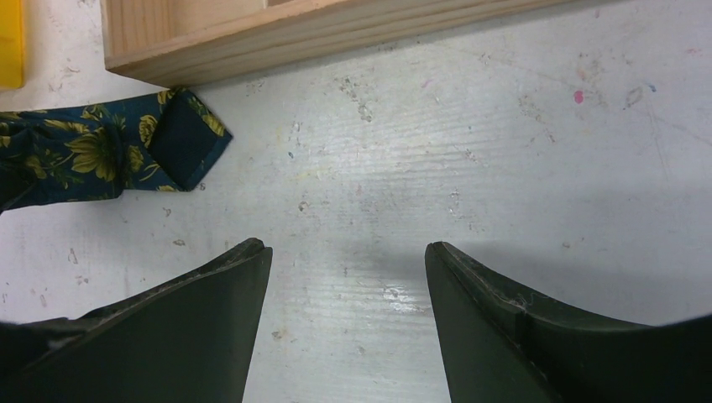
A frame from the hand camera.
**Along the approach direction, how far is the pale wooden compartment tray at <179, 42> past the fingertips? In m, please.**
0.096 meters

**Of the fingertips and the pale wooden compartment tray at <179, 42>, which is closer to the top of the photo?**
the pale wooden compartment tray at <179, 42>

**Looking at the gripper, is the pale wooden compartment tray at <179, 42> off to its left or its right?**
left

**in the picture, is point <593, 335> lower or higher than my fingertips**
lower

